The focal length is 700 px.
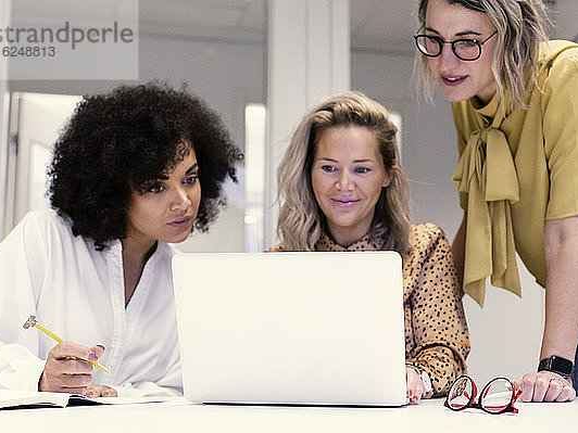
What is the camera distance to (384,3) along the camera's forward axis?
2534 millimetres

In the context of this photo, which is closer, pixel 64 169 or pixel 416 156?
pixel 64 169

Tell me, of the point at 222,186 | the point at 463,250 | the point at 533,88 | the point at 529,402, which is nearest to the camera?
the point at 529,402

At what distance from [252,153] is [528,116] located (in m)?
1.10

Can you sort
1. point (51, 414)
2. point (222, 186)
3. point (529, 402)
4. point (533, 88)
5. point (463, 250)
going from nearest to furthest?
point (51, 414), point (529, 402), point (533, 88), point (463, 250), point (222, 186)

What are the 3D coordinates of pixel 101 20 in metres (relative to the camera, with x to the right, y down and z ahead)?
(-0.64, -0.67, 2.40)

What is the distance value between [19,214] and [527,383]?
1717 mm

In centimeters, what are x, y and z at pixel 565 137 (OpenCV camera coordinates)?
(57, -16, 143)

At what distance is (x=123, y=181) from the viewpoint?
188cm

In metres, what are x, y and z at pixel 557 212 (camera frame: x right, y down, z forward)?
(0.55, -0.01, 1.43)

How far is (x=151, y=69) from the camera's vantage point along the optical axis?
2.39 metres

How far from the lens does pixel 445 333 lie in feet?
5.13

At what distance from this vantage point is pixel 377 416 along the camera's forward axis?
0.89 m

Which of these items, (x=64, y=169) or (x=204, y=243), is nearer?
(x=64, y=169)

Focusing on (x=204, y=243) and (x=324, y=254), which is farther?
(x=204, y=243)

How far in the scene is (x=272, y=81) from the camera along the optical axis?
8.00 feet

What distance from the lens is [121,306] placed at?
177 centimetres

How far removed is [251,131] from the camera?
7.95ft

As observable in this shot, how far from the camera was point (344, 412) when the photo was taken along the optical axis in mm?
925

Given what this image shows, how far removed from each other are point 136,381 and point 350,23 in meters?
1.46

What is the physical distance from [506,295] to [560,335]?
1.16 m

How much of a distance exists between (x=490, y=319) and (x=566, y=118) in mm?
1177

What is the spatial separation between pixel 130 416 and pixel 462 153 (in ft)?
3.84
